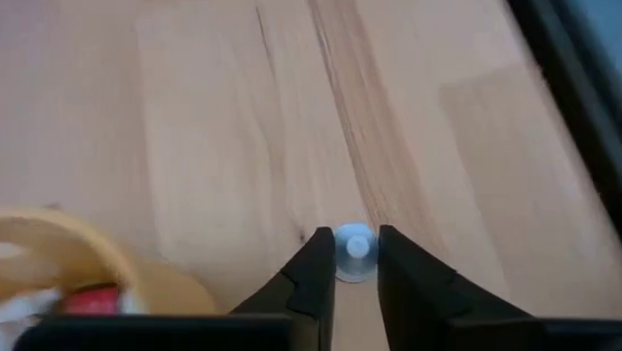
the white cap located at (354, 252) depth estimate - 102 mm
pixel (295, 158) to pixel (108, 294) depth separation - 29 mm
pixel (176, 246) depth from viewpoint - 161 mm
camera depth of pixel (264, 144) - 170 mm
pixel (285, 204) range from camera - 160 mm
distance the white cap located at (354, 252) to pixel (285, 204) - 63 mm
pixel (539, 237) camera depth - 145 mm
pixel (191, 187) depth estimate - 168 mm
